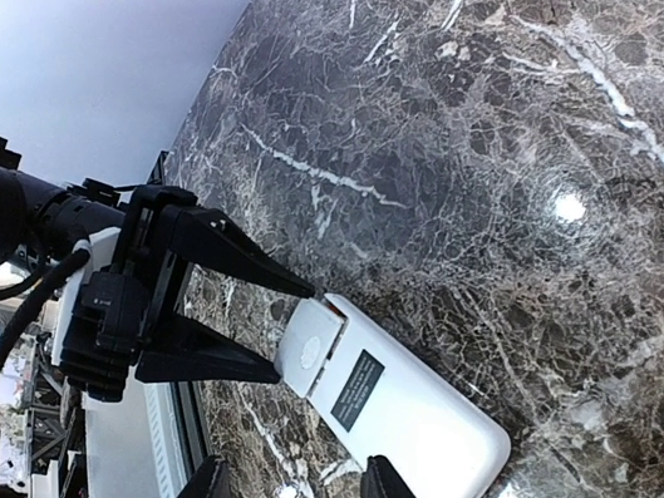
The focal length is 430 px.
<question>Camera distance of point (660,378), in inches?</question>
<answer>4.3 inches</answer>
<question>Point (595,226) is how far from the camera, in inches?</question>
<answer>5.6 inches</answer>
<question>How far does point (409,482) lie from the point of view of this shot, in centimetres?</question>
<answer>15.2 centimetres</answer>
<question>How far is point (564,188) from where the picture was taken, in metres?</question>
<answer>0.157 metres</answer>
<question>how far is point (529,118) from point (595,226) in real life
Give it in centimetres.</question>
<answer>6.1 centimetres</answer>
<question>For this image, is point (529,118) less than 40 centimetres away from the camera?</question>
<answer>yep</answer>
